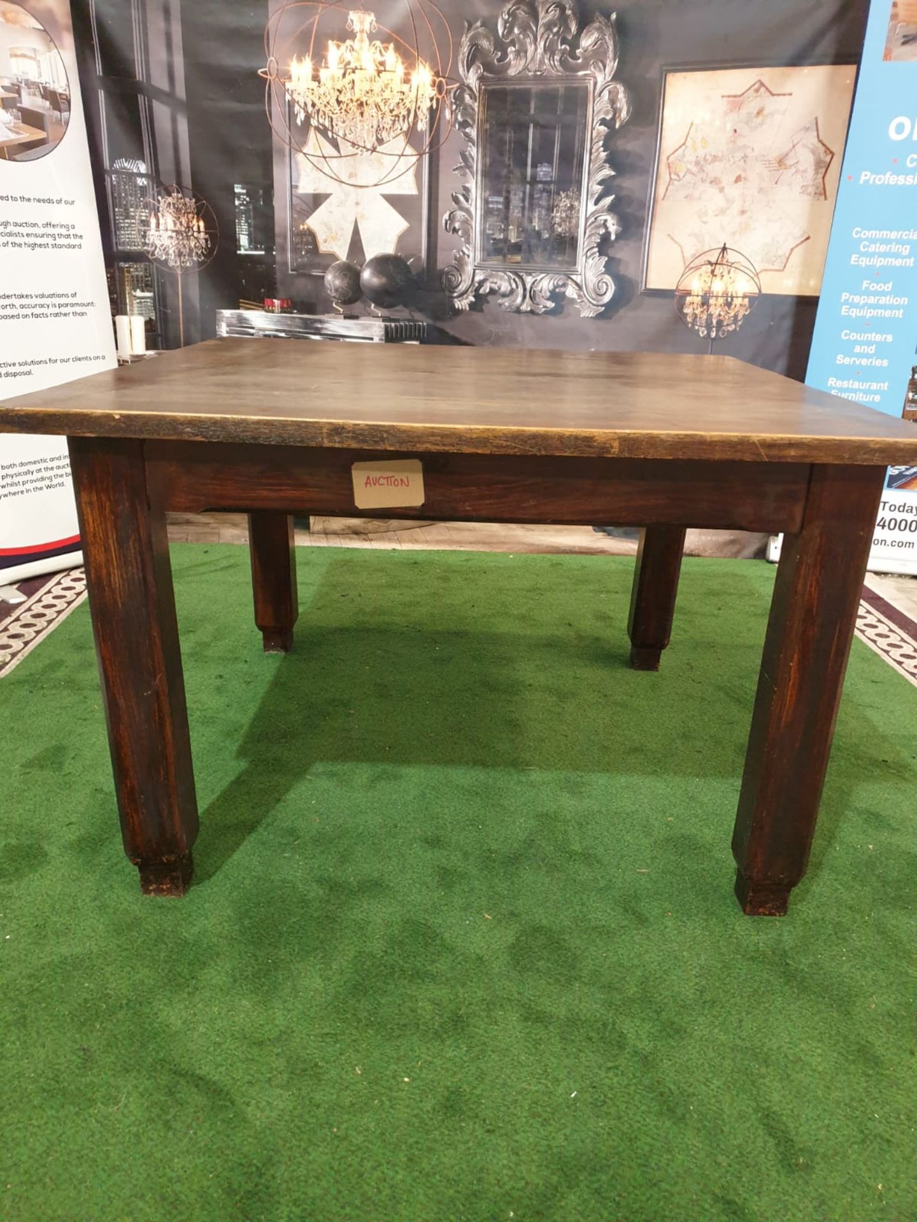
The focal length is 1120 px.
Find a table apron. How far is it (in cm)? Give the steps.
Location: (481, 485)
Edges: (148, 475), (803, 500)
Span in the image = √((803 − 148)² + (500 − 475)²) = 655 px
Real span ≈ 93.3 cm
Distance from the camera = focal length × real span ÷ span in the image = 1120 × 93.3 ÷ 655 = 159.5 cm
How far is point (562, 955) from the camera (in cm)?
172.3
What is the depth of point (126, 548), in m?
1.607
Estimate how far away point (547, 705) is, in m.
2.386
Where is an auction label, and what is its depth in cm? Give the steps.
Location: (388, 484)
Edges: (353, 487), (422, 482)
Span in the image = √((422 − 353)² + (487 − 482)²) = 69 px
Real span ≈ 9.7 cm
Distance from the camera = focal length × real span ÷ span in the image = 1120 × 9.7 ÷ 69 = 157.4 cm
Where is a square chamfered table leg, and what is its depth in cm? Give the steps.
Location: (136, 657)
Edges: (107, 442), (169, 892)
Span in the image = √((169 − 107)² + (892 − 442)²) = 454 px
Real span ≈ 68.2 cm
Distance from the camera = focal length × real span ÷ span in the image = 1120 × 68.2 ÷ 454 = 168.2 cm
